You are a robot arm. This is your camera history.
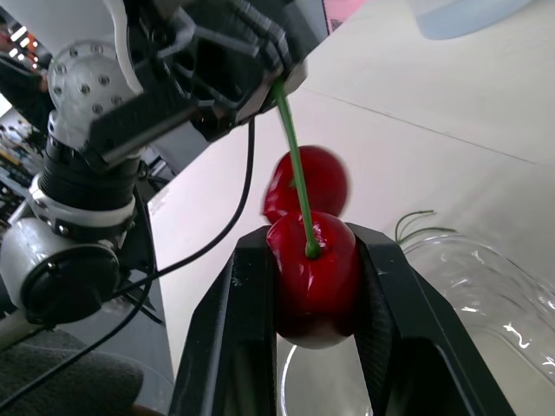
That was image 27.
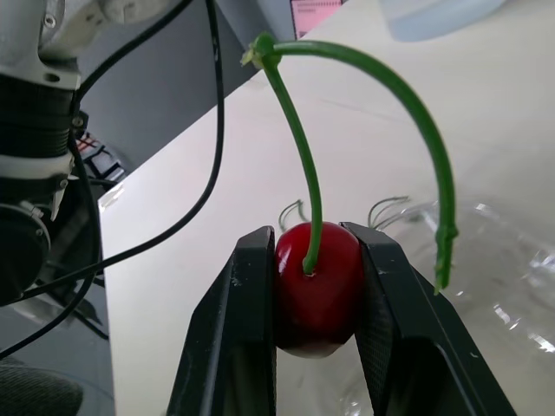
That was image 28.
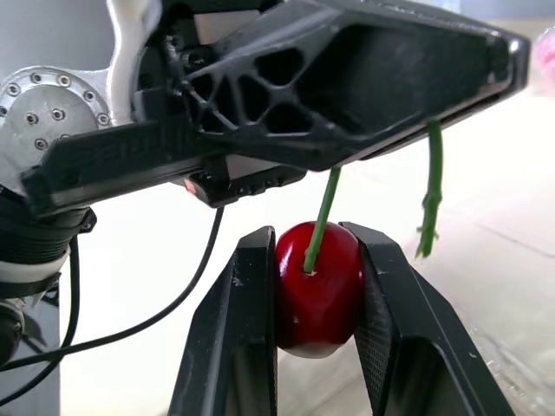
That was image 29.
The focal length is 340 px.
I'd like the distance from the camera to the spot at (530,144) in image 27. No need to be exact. 28 centimeters
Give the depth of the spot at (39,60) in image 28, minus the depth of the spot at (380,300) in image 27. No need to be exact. 11 centimeters
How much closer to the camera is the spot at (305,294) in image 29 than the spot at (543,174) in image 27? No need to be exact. 19 centimeters
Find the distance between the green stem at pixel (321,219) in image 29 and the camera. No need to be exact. 8 centimeters
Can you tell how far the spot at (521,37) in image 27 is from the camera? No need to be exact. 38 centimeters
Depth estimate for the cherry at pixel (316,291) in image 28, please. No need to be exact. 7 centimeters
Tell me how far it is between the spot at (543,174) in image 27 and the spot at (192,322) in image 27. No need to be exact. 30 centimeters
